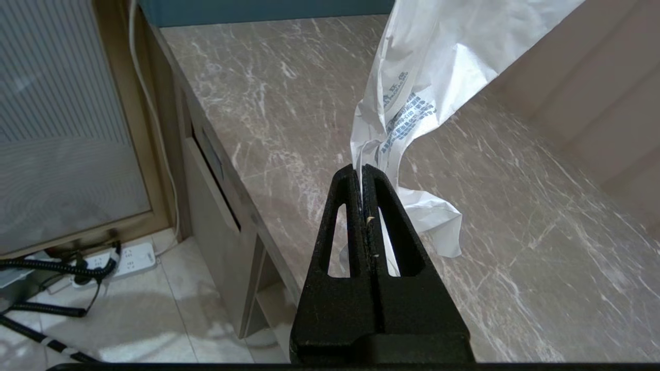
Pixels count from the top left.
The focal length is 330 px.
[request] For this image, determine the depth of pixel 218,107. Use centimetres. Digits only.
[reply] 40.8
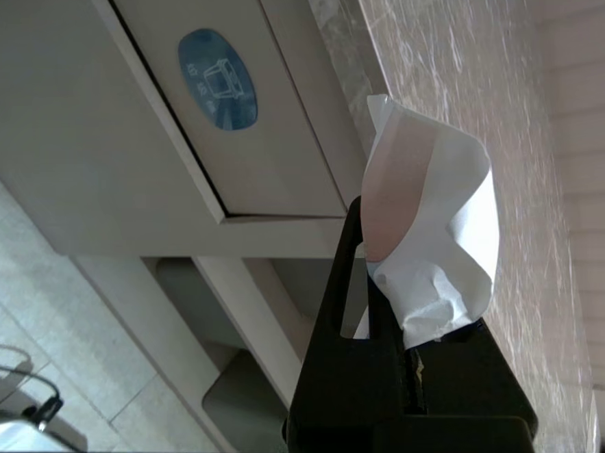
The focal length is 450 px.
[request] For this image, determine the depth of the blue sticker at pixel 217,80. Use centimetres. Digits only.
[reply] 43.8
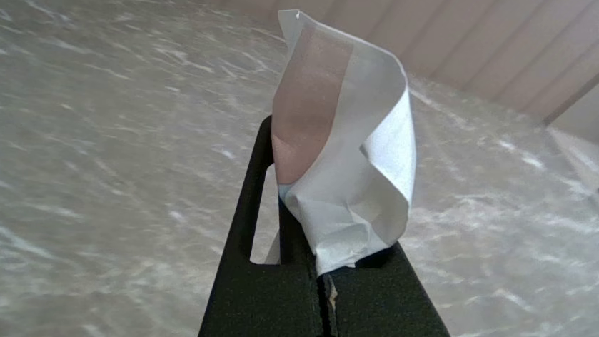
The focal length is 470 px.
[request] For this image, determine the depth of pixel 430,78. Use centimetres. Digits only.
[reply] 84.1
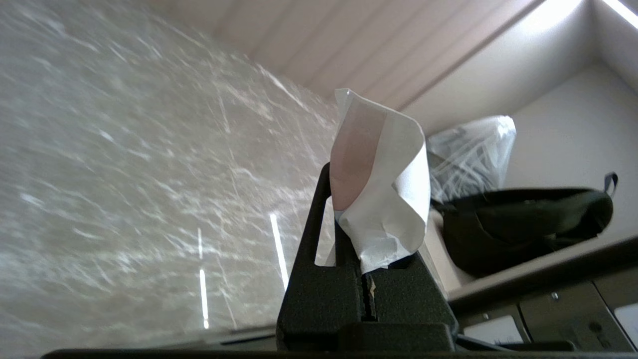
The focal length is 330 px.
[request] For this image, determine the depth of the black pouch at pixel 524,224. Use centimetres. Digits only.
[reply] 71.1
